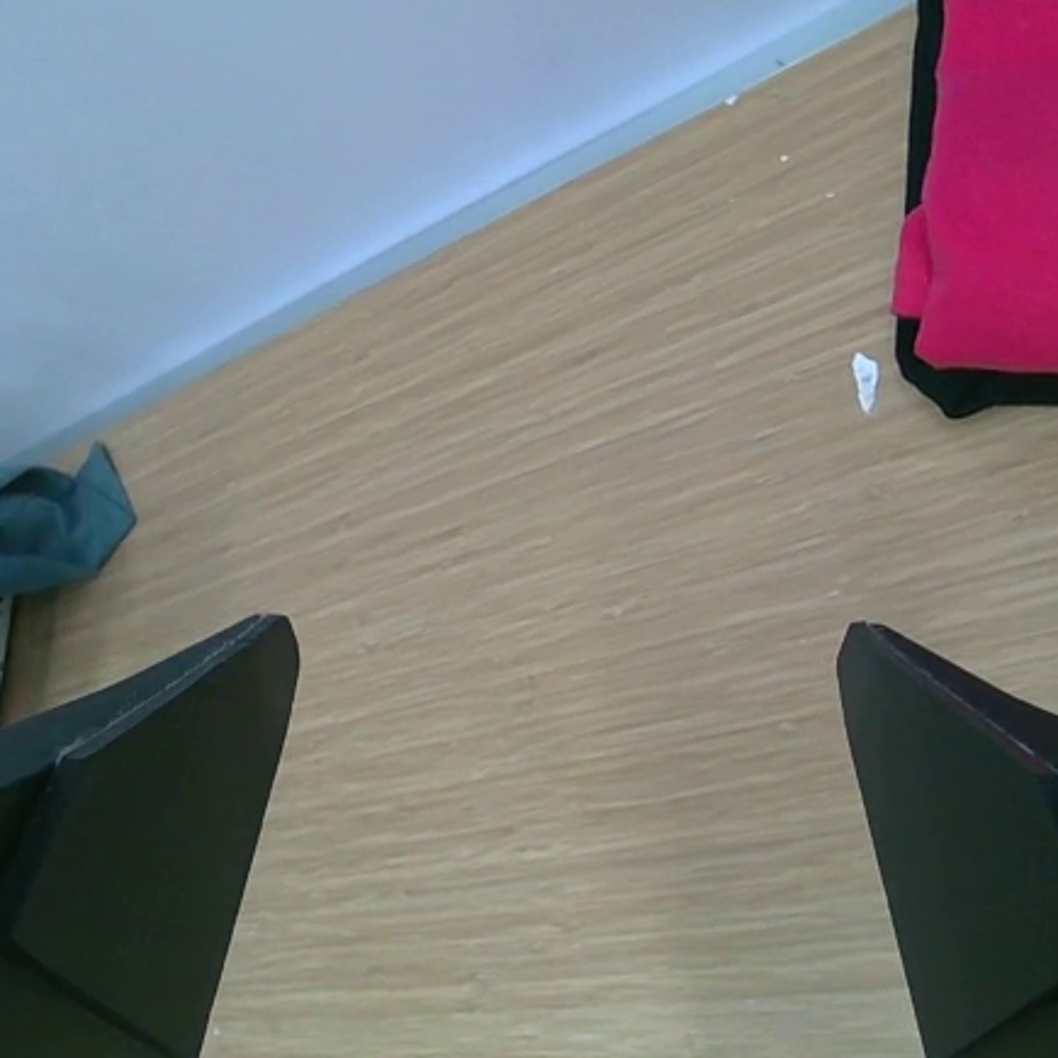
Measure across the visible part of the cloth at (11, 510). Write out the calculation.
Real size ~ 8.9 cm
Endpoints: (5, 467), (24, 592)
Size in the image = sqrt((24 - 5)**2 + (592 - 467)**2) = 126 px
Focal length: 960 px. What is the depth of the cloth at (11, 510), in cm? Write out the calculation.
Depth = focal length * real size / size in the image = 960 * 8.9 / 126 = 67.8 cm
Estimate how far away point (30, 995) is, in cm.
8.1
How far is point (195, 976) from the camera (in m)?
0.12
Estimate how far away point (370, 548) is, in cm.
54.4
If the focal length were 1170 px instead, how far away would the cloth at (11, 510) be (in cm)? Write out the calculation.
Depth = focal length * real size / size in the image = 1170 * 8.9 / 126 = 82.6 cm
